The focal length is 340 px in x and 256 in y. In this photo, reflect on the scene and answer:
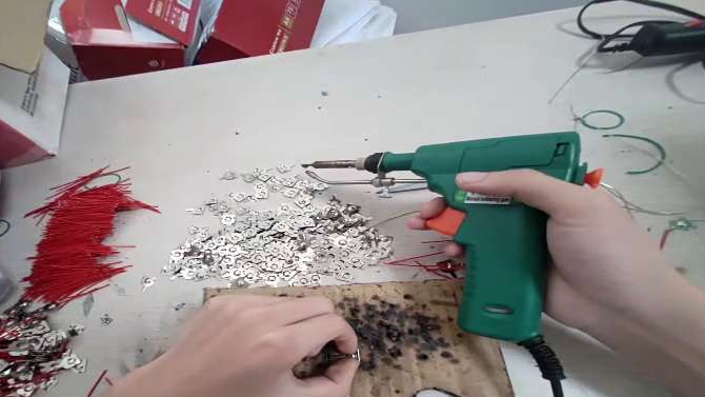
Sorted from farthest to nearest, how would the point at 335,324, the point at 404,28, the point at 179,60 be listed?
the point at 404,28, the point at 179,60, the point at 335,324

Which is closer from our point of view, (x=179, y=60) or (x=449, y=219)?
(x=449, y=219)

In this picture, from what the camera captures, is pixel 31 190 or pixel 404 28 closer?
pixel 31 190

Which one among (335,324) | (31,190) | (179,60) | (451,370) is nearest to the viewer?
(335,324)

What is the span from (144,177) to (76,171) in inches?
3.52

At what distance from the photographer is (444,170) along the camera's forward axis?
244mm

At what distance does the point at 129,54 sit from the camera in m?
0.75

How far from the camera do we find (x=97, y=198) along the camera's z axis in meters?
0.29

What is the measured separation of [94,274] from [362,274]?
9.21 inches

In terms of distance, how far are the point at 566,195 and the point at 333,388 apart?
18.1cm

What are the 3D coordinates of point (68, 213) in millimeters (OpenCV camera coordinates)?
(-266, 12, 275)

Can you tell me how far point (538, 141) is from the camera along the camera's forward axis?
0.726 ft

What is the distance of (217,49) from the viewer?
2.642ft

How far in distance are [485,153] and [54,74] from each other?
0.53 m

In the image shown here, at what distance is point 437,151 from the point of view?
0.25 m

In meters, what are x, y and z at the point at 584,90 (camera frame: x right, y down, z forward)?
(0.207, -0.123, 0.413)

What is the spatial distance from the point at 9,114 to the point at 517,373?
534 millimetres

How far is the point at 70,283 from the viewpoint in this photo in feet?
0.78

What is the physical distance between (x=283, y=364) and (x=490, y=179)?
170 millimetres

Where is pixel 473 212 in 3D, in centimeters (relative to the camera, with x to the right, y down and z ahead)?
(7.0, 1.4, 22.6)

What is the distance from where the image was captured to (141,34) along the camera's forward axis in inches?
28.87

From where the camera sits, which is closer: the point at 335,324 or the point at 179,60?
the point at 335,324

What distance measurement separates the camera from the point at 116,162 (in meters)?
0.35
